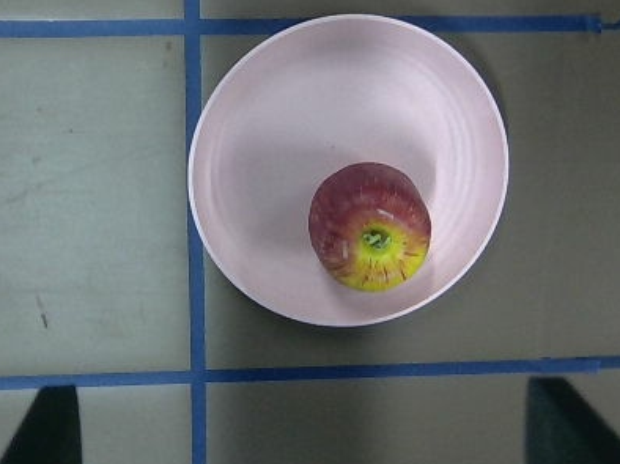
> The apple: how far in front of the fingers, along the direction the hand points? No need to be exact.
~25 cm
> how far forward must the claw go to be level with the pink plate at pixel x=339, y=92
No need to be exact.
~31 cm
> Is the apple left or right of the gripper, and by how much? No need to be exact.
right 6 cm
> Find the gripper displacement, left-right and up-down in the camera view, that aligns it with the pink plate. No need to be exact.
right 5 cm and up 5 cm
